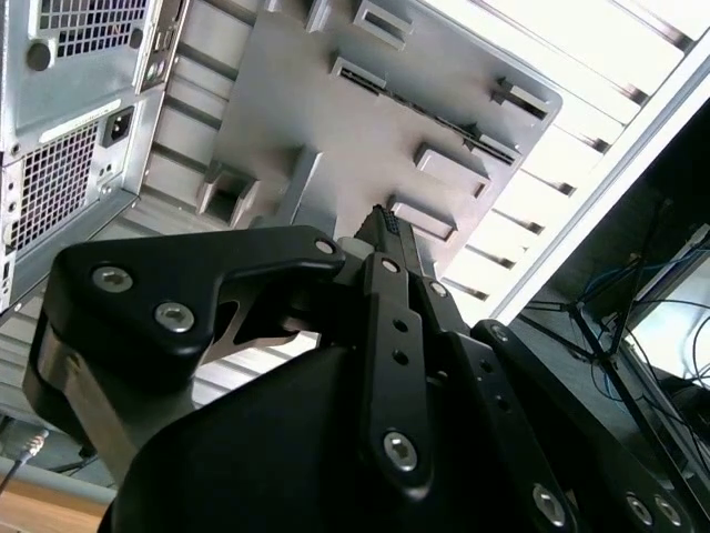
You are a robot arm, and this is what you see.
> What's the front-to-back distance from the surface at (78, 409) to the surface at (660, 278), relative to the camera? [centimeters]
101.9
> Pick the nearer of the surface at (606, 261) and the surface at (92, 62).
surface at (92, 62)
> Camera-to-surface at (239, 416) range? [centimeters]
6.7
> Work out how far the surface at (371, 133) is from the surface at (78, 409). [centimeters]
28.4
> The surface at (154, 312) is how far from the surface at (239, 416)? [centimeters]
2.3
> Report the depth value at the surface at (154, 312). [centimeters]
7.4
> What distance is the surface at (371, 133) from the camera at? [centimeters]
32.7
